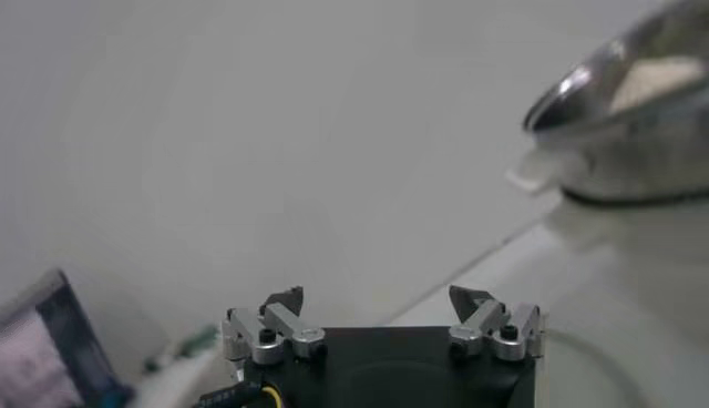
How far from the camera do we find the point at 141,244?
0.70 meters

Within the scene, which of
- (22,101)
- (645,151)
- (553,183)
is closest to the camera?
(645,151)

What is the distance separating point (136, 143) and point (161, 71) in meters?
0.14

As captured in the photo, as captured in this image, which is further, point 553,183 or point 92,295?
point 92,295

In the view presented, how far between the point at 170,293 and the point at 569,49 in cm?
85.5

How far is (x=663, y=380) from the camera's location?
29.3 centimetres

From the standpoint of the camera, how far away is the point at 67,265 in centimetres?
72.1

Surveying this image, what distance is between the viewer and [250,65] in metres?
0.63

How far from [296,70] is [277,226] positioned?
0.28 meters

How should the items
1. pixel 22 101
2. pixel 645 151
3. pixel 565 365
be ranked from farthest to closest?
pixel 22 101 > pixel 565 365 > pixel 645 151

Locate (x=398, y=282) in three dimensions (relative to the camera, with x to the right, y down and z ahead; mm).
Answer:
(77, 142, 695)

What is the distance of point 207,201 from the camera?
0.68 meters

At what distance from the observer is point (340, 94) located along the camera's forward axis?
631mm

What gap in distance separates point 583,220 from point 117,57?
0.76 meters

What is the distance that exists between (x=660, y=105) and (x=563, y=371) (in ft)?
0.90

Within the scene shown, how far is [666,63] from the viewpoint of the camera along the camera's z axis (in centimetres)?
33.5

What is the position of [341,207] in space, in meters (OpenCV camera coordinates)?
(-0.030, 0.001, 0.671)

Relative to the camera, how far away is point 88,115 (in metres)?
0.66

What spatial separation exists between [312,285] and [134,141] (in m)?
0.43

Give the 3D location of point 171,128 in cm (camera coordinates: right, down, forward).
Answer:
(-34.1, -14.4, 65.9)

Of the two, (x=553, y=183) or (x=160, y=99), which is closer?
(x=553, y=183)

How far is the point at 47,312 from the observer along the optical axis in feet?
2.09
